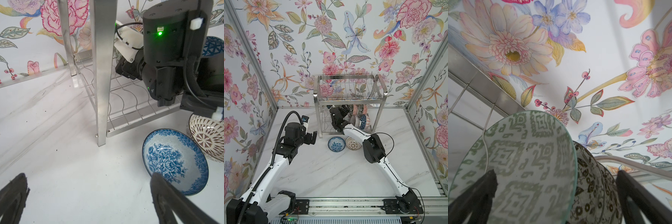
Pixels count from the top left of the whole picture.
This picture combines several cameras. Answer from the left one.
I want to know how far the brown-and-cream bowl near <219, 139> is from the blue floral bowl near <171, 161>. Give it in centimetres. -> 13
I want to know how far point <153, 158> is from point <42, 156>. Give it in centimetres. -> 27
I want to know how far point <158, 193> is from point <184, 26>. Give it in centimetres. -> 16
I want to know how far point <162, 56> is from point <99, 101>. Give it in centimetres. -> 10
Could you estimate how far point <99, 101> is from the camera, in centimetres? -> 18
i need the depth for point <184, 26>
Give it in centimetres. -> 16
